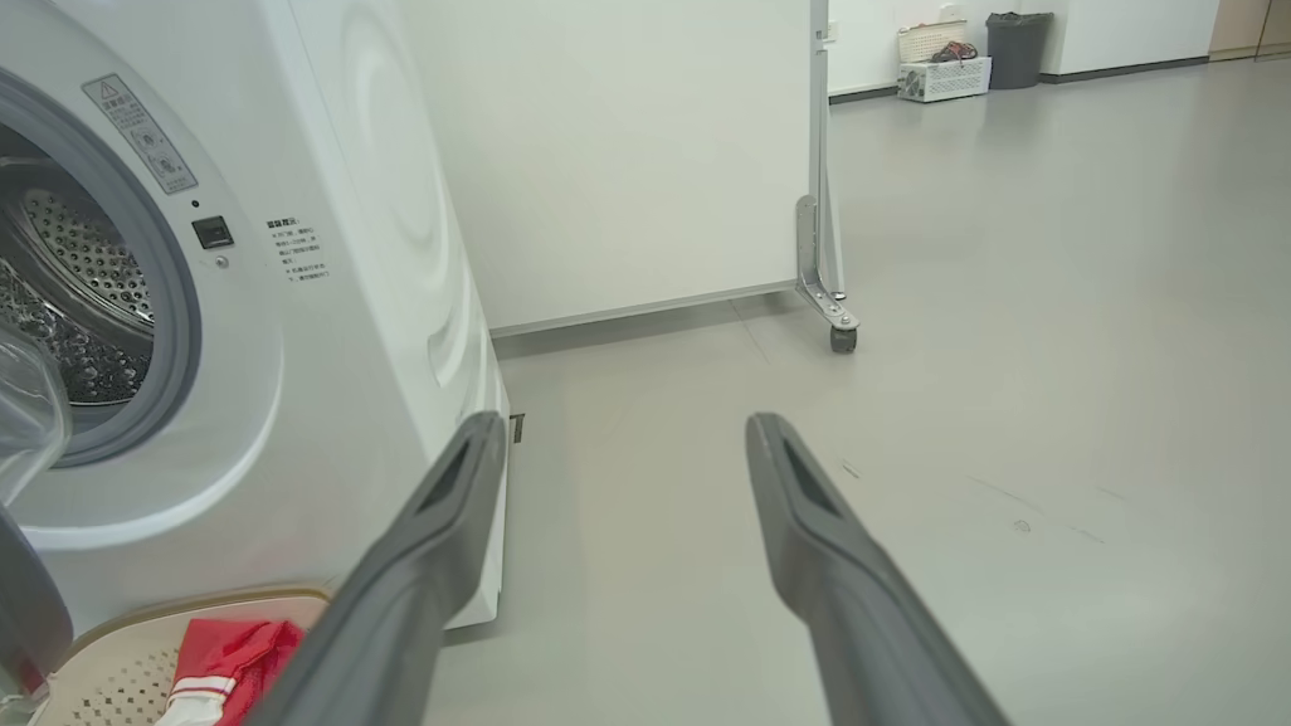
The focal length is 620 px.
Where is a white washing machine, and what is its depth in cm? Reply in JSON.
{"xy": [112, 118], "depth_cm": 40.7}
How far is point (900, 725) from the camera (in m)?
0.064
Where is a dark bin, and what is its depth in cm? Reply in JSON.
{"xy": [1018, 33], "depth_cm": 288.3}
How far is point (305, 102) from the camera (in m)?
0.415
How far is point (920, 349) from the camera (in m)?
1.067
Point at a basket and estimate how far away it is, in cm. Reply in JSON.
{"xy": [922, 39], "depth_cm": 312.0}
